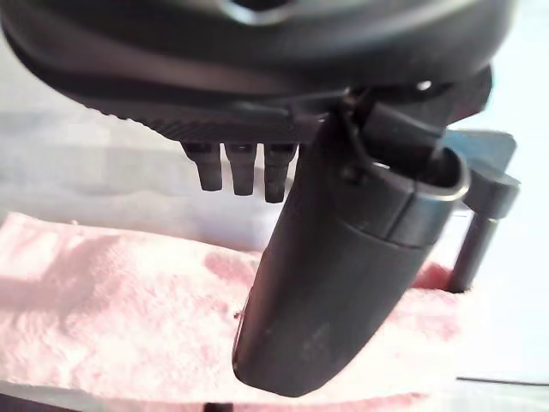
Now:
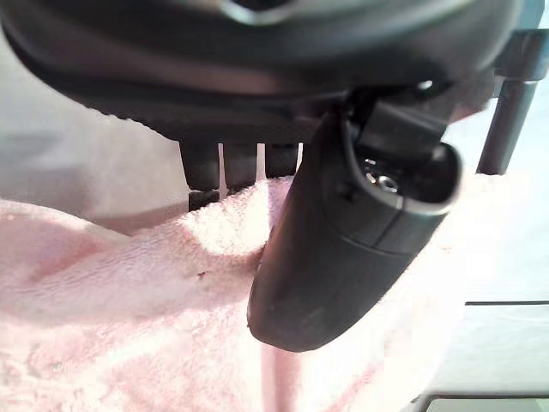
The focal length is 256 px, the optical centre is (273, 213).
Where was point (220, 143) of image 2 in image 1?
on the gripper
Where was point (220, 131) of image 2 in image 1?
on the gripper
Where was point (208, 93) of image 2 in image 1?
on the gripper
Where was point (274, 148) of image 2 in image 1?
on the gripper
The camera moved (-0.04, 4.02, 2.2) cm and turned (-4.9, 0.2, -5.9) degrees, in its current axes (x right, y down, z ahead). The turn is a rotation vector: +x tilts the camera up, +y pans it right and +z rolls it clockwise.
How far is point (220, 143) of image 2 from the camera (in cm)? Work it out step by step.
In image 1: it moves with the camera, so can't triangulate
Depth ≈ 6.0 cm
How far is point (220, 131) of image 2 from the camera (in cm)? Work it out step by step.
In image 1: it moves with the camera, so can't triangulate
Depth ≈ 6.0 cm
